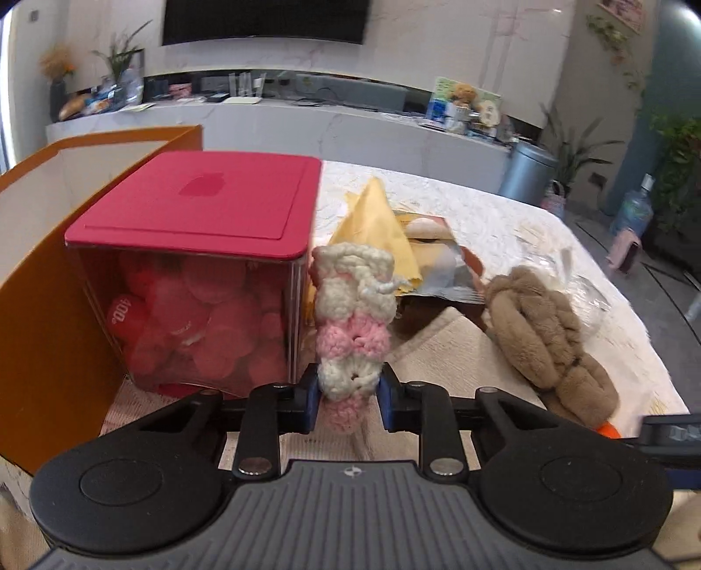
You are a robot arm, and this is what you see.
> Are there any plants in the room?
Yes, there are plants.
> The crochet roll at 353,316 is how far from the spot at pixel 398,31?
1845 mm
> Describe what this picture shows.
A black gripper holds a pink and white crocheted item above a cluttered table with a clear box, cloths and packaging, in a room with a wall-mounted screen and plants.
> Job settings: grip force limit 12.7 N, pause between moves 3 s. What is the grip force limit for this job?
The grip force limit is 12.7 N.
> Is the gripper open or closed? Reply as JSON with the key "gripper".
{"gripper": "closed"}
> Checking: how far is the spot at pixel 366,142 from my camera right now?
1518 mm
